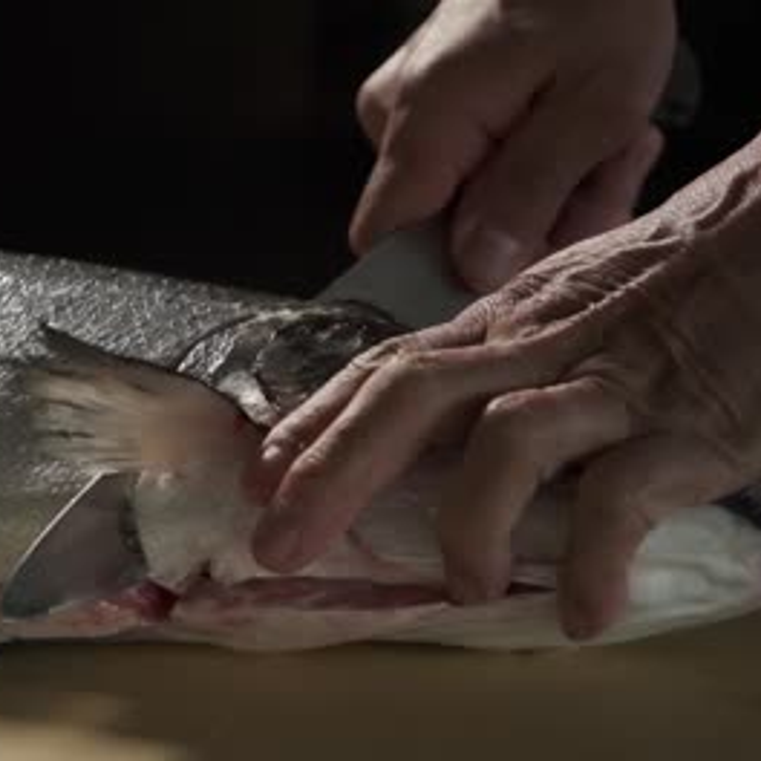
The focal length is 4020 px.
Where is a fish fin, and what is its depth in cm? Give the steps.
Position in the image: (125, 410)
Edge pixels: (21, 381), (252, 445)
Apparent span = √((252 − 21)² + (445 − 381)²) = 240 px
Physical span ≈ 6.1 cm
Depth = focal length × physical span / apparent span = 4020 × 6.1 / 240 = 102.2 cm
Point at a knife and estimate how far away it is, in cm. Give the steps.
Position in the image: (105, 497)
Edge pixels: (7, 618), (445, 243)
Apparent span = √((445 − 7)² + (618 − 243)²) = 577 px
Physical span ≈ 14.8 cm
Depth = focal length × physical span / apparent span = 4020 × 14.8 / 577 = 103.1 cm
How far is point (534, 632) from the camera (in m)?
1.063
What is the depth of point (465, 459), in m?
1.010
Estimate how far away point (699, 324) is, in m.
1.025
